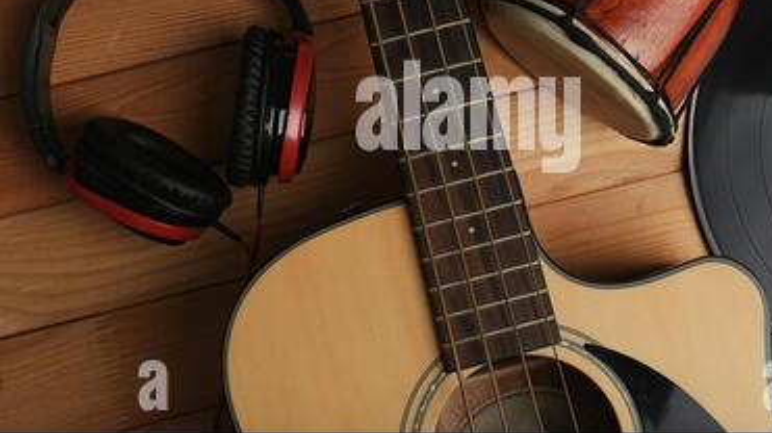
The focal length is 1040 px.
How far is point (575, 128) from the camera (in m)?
0.697
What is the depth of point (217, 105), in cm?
68.2
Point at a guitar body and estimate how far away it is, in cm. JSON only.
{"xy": [396, 373], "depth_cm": 59.3}
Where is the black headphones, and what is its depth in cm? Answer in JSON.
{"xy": [146, 155], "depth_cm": 57.9}
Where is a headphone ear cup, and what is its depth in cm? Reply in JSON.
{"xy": [248, 113], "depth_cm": 57.9}
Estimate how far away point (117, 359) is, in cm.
67.4
